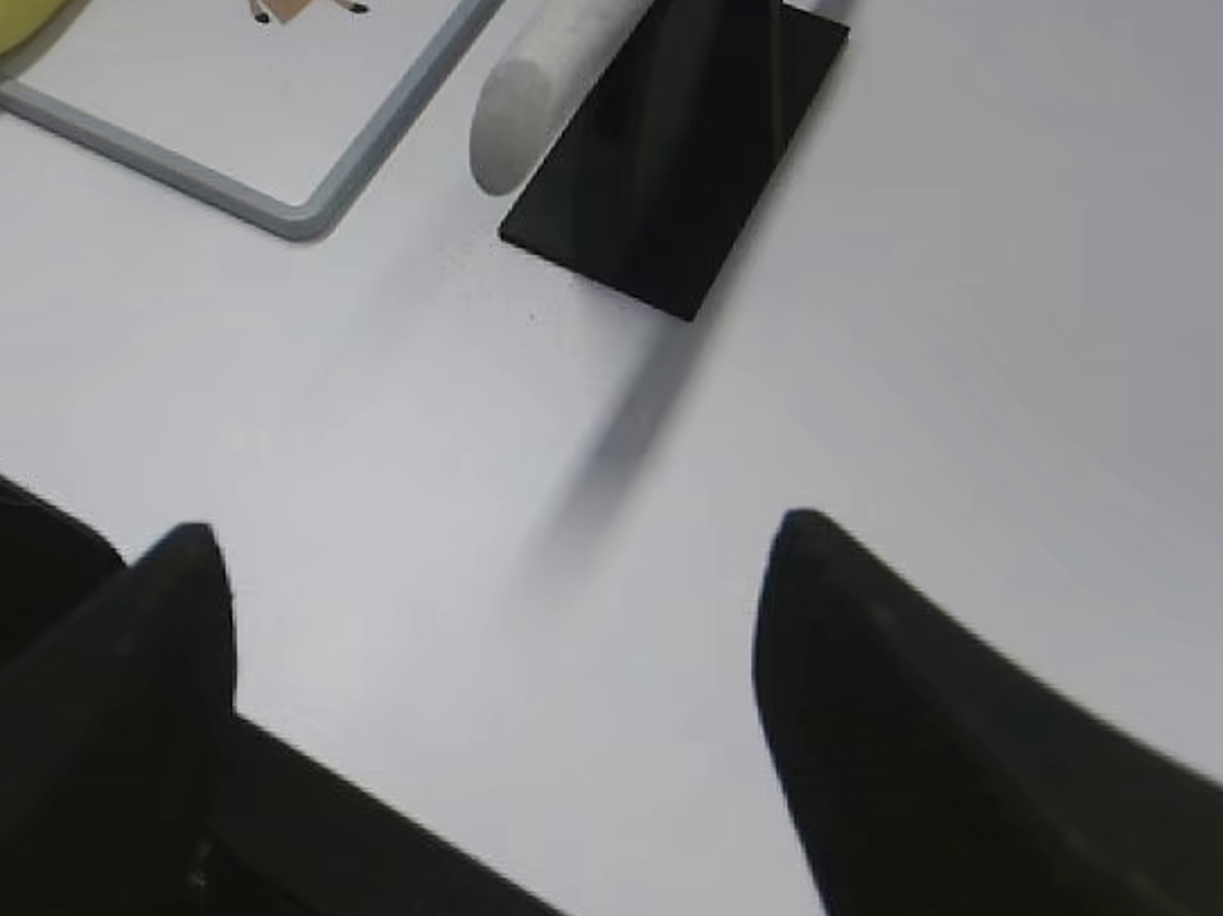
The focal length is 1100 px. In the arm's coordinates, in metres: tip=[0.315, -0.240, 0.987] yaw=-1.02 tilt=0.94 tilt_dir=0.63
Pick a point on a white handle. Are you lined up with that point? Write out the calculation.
White handle: at (587, 16)
Where the gripper would land if it went straight down: (577, 838)
Gap right in the image ≈ 0.016 m
Gap up in the image ≈ 0.154 m
Image right, in the arm's axes = (cos(yaw), sin(yaw)) = (cos(-1.02), sin(-1.02)) = (0.523, -0.852)
Image up, in the arm's axes = (-sin(yaw), cos(yaw)) = (0.852, 0.523)
Move = gap right * image right + gap up * image up = 0.016 * (0.523, -0.852) + 0.154 * (0.852, 0.523) = (0.140, 0.067) m
Target = tip + move = (0.315, -0.240) + (0.140, 0.067) = (0.455, -0.173) m
Distance to move = sqrt(0.140^2 + 0.067^2) = 0.155 m
Lined up (within 0.02 m)? 0.155 >= 0.02, so no
